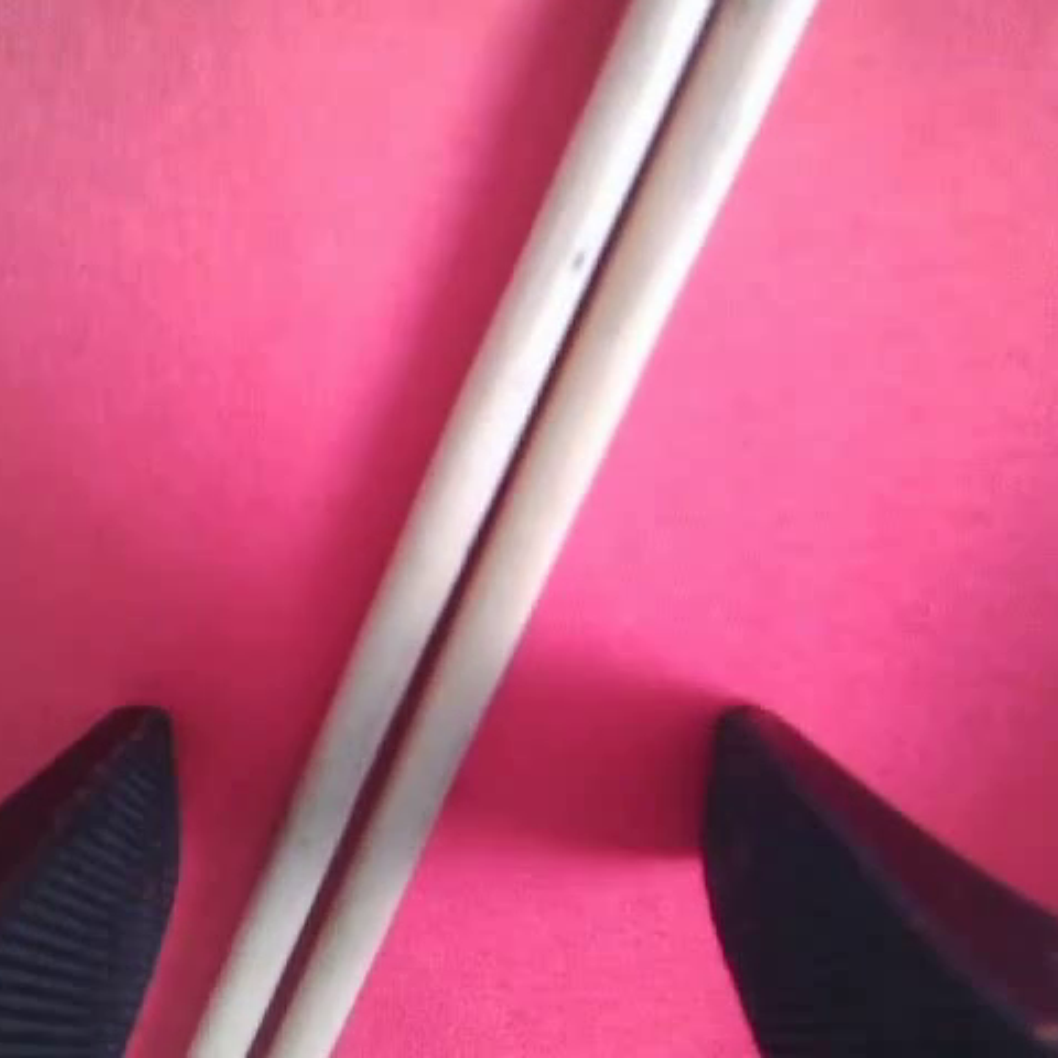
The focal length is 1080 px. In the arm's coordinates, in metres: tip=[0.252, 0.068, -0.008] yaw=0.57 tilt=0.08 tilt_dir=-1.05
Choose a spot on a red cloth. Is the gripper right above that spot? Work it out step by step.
Red cloth: pixel (117, 287)
Spot straight below the gripper: (452, 791)
Error right in the image ≈ -0.033 m
Error up in the image ≈ 0.054 m
Image right, in the arm's axes = (cos(yaw), sin(yaw)) = (cos(0.57), sin(0.57)) = (0.842, 0.540)
Image up, in the arm's axes = (-sin(yaw), cos(yaw)) = (-0.540, 0.842)
Move = error right × image right + error up × image up = -0.033 × (0.842, 0.540) + 0.054 × (-0.540, 0.842) = (-0.057, 0.028) m
Target = tip + move = (0.252, 0.068) + (-0.057, 0.028) = (0.195, 0.096) m
Distance to move = √((-0.057)² + 0.028²) = 0.064 m
Lined up (within 0.02 m)? 0.064 ≥ 0.02, so no
